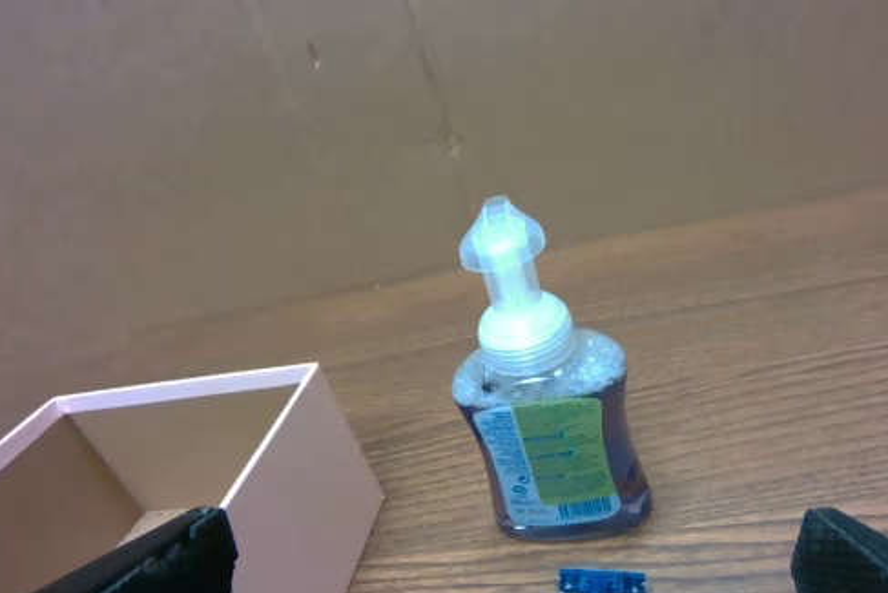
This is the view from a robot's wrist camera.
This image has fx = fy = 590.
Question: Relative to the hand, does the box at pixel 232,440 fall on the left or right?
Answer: left

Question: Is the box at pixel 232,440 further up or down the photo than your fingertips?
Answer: up

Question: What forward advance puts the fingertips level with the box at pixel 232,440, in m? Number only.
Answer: 0.222

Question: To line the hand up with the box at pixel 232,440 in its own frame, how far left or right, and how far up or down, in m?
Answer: 0.166 left and 0.139 down

